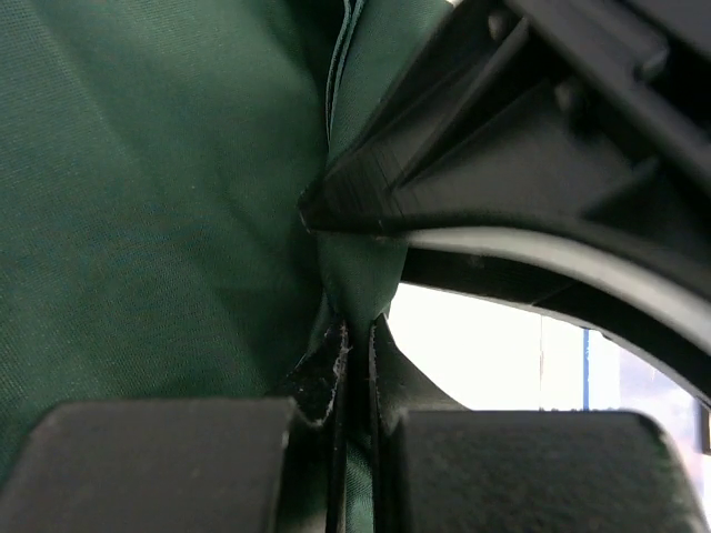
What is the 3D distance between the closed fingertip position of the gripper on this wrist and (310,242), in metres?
0.032

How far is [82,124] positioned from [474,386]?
193 millimetres

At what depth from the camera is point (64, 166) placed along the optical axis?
101 mm

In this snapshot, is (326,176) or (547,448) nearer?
(547,448)

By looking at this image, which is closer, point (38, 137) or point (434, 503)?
point (434, 503)

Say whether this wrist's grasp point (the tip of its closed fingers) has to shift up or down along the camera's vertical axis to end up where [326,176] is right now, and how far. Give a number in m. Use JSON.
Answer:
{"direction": "up", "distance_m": 0.045}

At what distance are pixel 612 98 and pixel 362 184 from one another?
0.059 metres

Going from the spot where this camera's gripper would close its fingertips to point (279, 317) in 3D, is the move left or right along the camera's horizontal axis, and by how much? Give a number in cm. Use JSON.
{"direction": "left", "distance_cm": 2.5}

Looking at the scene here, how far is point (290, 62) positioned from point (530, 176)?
0.342 feet

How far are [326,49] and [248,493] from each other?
158 mm

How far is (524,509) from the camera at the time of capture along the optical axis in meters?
0.029

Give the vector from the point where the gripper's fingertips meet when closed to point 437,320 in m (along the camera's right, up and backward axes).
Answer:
(0.036, -0.005, -0.050)

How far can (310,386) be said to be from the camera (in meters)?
0.087

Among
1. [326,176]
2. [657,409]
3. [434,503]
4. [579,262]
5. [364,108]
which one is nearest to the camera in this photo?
[434,503]

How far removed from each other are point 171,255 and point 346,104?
0.078 m

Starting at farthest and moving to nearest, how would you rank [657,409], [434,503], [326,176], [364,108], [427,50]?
[657,409]
[364,108]
[326,176]
[427,50]
[434,503]

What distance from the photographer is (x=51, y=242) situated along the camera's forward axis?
0.099 meters

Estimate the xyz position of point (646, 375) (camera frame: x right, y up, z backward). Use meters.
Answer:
(0.267, -0.101, -0.405)

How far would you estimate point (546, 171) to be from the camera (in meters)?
0.075

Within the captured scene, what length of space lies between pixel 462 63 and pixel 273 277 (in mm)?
81

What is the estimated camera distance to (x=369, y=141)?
11.2 cm

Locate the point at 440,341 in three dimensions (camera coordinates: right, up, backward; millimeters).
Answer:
(36, -34, -201)

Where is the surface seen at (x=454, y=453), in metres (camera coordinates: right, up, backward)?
(0.007, -0.014, -0.032)

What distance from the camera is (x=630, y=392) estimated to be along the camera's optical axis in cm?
37.5

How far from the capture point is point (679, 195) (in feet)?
0.198

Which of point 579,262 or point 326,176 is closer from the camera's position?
point 579,262

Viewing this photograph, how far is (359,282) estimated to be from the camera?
13.7 centimetres
